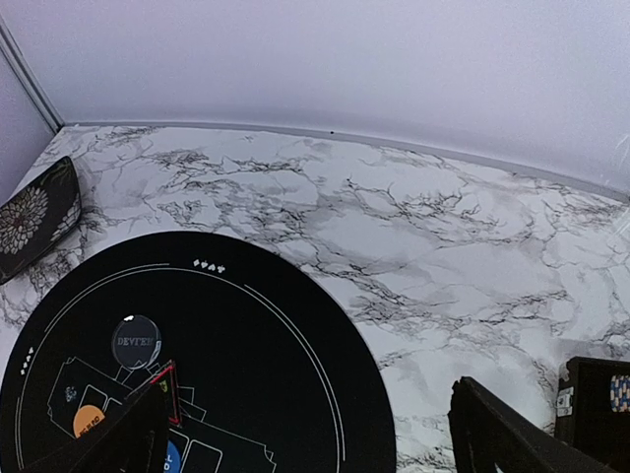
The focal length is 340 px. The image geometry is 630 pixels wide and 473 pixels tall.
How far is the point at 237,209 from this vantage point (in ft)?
1.36

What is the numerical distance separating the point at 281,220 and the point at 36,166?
55.7 centimetres

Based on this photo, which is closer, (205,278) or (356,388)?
(356,388)

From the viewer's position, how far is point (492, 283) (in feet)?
1.08

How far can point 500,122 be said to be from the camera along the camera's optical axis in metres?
0.40

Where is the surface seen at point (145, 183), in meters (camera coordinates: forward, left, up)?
(0.459, 0.239, 0.074)

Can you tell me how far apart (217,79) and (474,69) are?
365mm

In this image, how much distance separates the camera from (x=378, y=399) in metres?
0.28

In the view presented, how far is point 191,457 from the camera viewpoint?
258 millimetres

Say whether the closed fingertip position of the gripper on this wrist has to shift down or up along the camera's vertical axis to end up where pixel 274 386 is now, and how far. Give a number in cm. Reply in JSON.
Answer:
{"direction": "down", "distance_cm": 9.0}

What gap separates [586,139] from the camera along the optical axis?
357mm

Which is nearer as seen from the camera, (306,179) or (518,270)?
(518,270)

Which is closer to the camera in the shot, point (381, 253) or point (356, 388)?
point (356, 388)

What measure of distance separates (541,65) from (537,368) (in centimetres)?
34.5

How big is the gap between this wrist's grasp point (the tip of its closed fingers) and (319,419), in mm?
213

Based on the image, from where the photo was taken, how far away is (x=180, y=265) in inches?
14.75

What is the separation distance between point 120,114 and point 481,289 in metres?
0.68

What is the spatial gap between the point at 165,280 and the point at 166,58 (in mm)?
342

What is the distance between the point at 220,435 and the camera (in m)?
0.27

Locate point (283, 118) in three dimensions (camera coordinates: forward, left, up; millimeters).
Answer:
(506, 37, 178)

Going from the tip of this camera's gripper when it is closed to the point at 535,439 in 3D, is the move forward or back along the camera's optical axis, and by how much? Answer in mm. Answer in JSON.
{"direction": "back", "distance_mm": 39}

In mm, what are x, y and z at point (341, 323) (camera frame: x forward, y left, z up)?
(322, -33, -87)

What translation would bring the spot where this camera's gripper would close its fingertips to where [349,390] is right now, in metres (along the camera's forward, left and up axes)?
(0.192, -0.038, -0.090)

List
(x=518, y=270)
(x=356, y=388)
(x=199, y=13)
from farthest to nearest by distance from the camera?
(x=199, y=13)
(x=518, y=270)
(x=356, y=388)

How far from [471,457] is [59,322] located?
452mm

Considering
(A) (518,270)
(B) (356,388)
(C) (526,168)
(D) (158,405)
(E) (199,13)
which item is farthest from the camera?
(C) (526,168)

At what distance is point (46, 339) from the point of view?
330 mm
